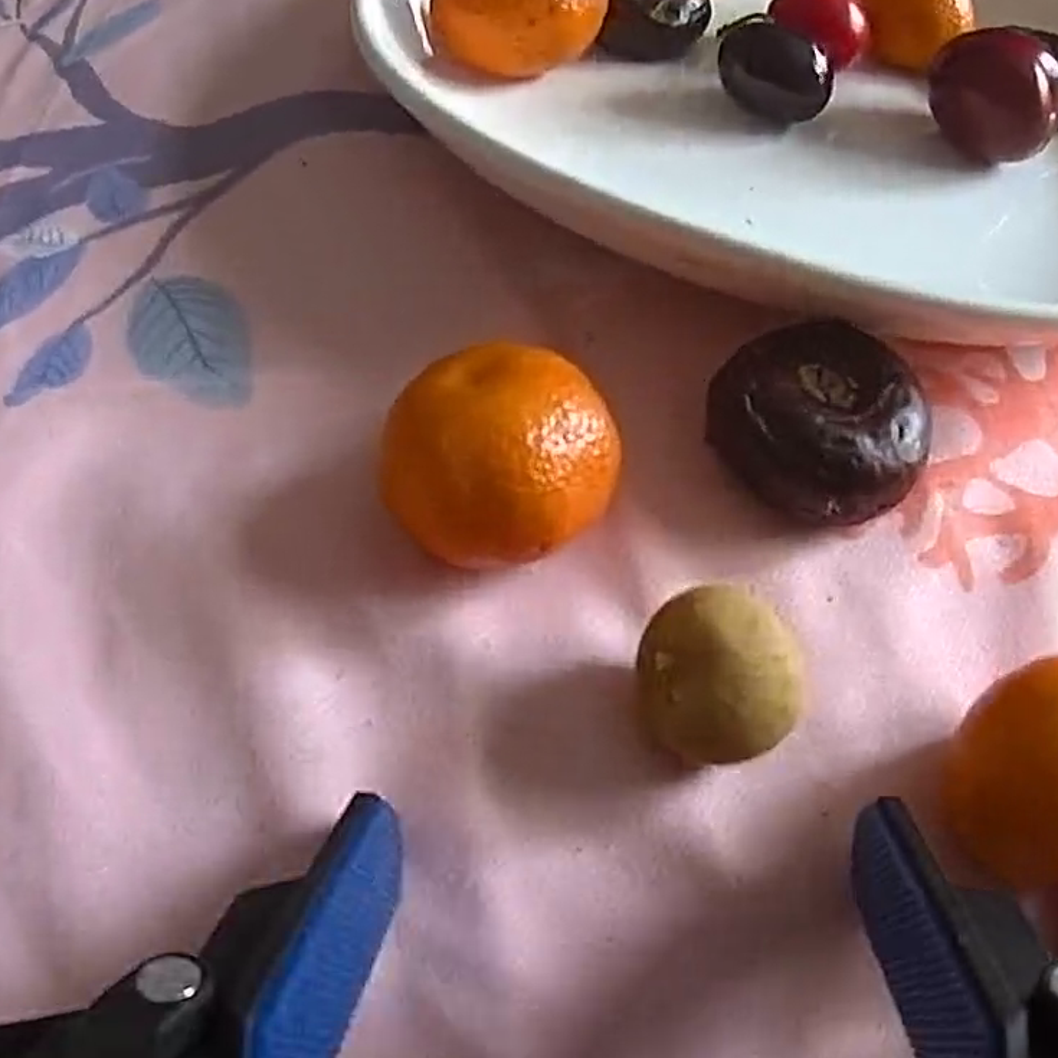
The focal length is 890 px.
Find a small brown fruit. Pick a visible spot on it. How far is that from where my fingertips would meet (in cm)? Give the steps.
Where the fingertips would meet: at (623, 812), depth ≈ 13.1 cm
Small brown fruit: at (717, 675), depth ≈ 11.9 cm
Forward = object depth - fingertip depth = 11.9 - 13.1 = -1.2 cm
Right of the fingertips ≈ 1.3 cm
Down from the fingertips ≈ -2.2 cm
Straight-line distance = √(forward² + right² + down²) = √((-1.2)² + 1.3² + (-2.2)²) = 2.8 cm
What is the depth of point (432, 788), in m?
0.13
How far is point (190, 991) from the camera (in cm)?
7.1
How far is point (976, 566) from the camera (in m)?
0.16
